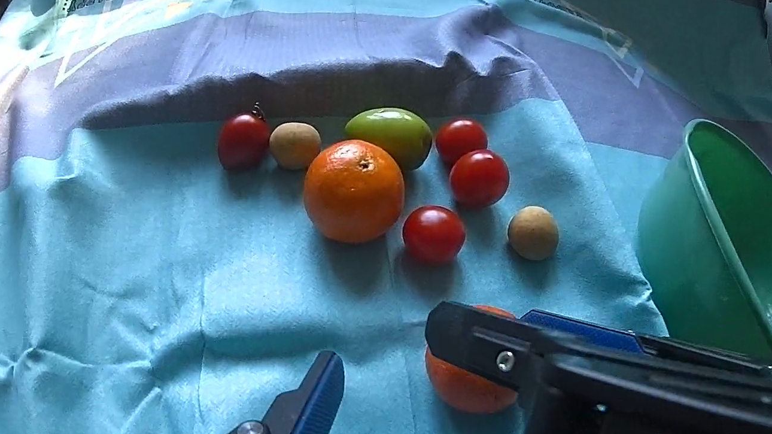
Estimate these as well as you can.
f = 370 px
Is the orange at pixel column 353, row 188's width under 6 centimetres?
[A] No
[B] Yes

[B] Yes

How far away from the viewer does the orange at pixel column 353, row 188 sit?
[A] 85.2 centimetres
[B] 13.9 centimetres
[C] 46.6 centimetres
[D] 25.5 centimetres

[B] 13.9 centimetres

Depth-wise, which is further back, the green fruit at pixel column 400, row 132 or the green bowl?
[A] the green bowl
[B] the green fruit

[B] the green fruit

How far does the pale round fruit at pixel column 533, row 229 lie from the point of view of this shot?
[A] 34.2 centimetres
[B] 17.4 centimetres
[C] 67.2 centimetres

[B] 17.4 centimetres

